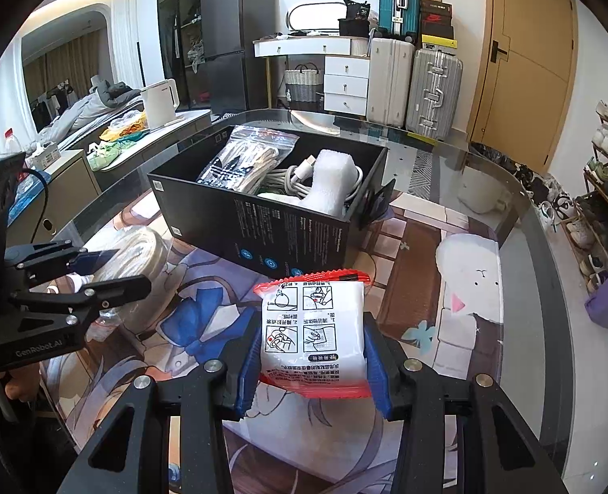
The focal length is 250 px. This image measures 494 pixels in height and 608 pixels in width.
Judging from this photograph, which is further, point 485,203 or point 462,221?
point 485,203

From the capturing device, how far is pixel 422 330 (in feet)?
0.51

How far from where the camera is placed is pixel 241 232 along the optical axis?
0.17m

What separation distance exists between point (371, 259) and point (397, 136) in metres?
0.39

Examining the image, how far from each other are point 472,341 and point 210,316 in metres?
0.20

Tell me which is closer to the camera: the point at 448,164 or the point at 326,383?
the point at 326,383

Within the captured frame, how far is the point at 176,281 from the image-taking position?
191 millimetres

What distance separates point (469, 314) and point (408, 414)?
148mm

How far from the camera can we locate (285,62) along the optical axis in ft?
6.22

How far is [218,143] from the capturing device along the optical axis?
245 millimetres

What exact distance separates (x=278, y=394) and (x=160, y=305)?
0.386ft

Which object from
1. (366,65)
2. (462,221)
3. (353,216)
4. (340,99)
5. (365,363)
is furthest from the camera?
(340,99)

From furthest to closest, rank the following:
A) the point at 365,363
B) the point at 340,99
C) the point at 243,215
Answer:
the point at 340,99, the point at 243,215, the point at 365,363

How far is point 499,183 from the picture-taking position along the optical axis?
0.35 meters

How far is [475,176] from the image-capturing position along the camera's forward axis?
1.193 ft

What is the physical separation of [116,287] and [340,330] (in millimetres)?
143

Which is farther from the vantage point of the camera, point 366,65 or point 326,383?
point 366,65

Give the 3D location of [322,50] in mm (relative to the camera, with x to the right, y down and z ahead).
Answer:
(121, -1500, 1437)

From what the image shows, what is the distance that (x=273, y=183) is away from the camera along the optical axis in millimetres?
237

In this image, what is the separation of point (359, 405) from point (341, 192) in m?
0.14

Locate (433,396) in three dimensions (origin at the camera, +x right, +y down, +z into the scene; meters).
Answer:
(0.038, 0.044, 0.057)

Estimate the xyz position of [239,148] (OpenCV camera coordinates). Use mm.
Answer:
(-63, -96, 223)

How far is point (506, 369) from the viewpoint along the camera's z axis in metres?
0.12
